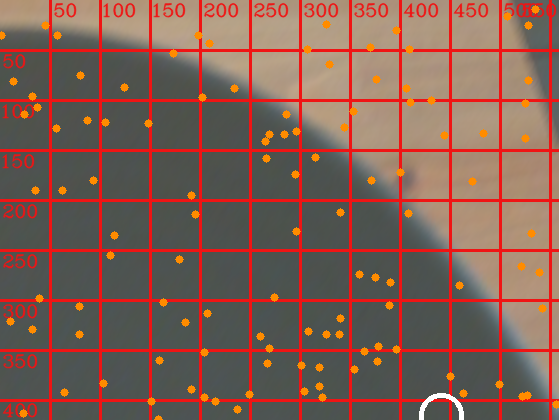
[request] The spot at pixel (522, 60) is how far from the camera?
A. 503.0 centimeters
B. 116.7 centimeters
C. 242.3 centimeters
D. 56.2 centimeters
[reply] D
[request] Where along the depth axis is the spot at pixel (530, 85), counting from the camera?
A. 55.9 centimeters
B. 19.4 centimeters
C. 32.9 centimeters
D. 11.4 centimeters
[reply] A
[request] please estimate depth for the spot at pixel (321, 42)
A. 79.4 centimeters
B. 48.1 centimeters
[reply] B
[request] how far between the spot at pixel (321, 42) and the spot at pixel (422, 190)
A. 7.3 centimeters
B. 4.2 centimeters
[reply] A
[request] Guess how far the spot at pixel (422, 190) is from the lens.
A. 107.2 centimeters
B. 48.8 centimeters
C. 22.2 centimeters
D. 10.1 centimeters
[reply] B
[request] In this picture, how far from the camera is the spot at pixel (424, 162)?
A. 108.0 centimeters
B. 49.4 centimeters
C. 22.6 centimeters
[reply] B
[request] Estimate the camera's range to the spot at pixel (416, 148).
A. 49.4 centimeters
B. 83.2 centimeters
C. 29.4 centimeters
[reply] A
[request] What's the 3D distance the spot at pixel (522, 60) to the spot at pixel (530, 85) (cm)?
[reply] 1.3 centimeters
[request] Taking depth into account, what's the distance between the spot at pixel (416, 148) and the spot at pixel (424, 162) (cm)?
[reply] 0.7 centimeters
